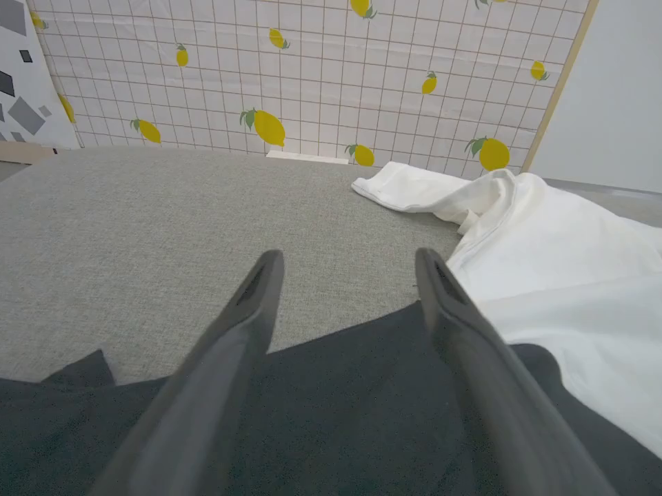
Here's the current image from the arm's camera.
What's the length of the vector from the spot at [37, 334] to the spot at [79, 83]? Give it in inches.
37.5

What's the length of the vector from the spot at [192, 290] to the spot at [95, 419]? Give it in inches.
3.6

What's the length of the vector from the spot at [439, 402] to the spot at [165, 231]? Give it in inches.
9.4

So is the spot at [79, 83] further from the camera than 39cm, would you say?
Yes.

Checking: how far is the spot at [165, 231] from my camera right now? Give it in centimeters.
28.2

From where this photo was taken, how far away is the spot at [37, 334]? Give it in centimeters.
20.3

